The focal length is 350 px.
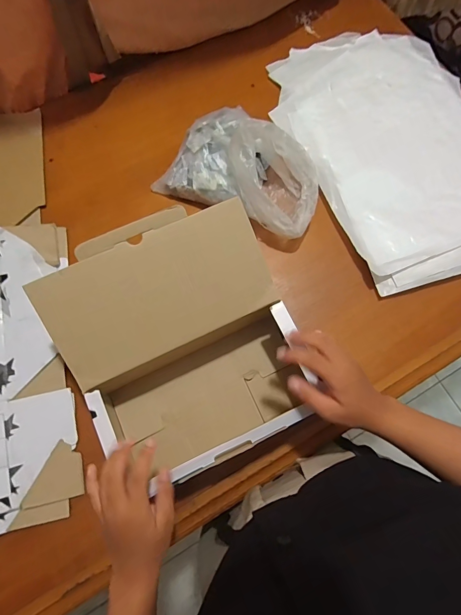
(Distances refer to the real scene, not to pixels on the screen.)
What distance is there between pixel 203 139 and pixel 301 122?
0.647ft

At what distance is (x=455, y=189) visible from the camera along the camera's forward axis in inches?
23.79

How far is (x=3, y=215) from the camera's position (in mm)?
578

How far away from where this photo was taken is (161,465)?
0.494 meters

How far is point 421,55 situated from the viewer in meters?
0.696

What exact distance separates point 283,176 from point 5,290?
19.12 inches

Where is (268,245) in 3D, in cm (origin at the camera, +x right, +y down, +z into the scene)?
(6.7, -10.7, 59.8)

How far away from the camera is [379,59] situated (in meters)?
0.664

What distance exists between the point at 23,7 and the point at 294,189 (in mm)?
493

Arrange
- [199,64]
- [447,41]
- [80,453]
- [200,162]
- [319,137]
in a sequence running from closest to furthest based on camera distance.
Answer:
[80,453]
[200,162]
[319,137]
[199,64]
[447,41]

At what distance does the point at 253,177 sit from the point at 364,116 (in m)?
0.289

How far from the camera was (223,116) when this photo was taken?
0.581 meters

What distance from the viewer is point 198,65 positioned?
70.6 centimetres

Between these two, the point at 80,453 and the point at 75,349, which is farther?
the point at 80,453

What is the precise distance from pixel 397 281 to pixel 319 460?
0.311 meters

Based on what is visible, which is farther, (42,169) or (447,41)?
(447,41)

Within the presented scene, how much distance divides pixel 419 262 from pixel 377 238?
0.075 meters

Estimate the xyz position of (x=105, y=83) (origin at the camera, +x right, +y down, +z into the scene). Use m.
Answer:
(-0.253, -0.454, 0.699)

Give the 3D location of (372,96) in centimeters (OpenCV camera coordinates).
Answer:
(26.8, -39.7, 65.0)

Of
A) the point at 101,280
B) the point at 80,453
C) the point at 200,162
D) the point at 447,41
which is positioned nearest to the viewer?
the point at 101,280

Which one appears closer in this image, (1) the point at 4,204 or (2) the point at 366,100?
(1) the point at 4,204

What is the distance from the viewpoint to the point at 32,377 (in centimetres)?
51.2

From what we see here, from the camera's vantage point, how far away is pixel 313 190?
22.26 inches
